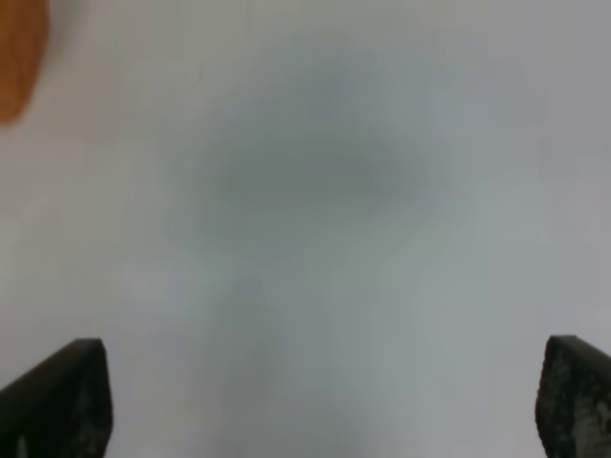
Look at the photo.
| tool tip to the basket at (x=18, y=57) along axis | 30.4 centimetres |
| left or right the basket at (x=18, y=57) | left |
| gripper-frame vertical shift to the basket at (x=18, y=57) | up: 3.0 centimetres |
